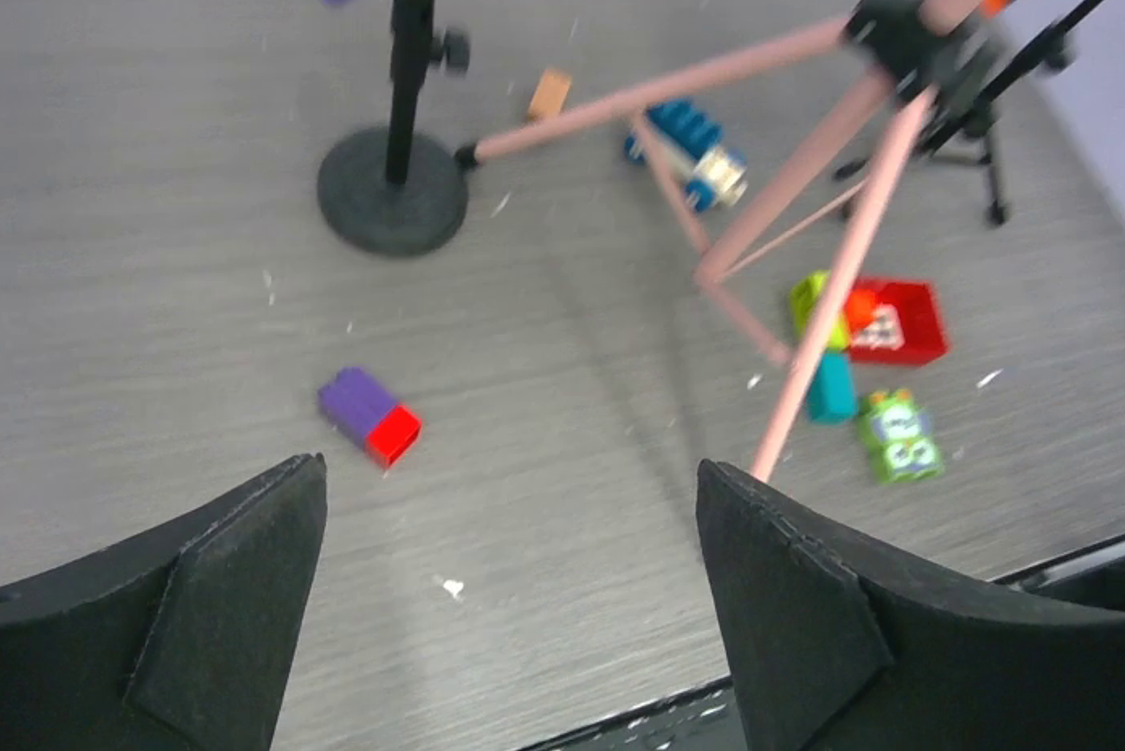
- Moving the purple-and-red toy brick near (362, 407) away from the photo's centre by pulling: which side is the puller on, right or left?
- Left.
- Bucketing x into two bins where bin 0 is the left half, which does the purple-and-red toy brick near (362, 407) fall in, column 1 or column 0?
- Column 0.
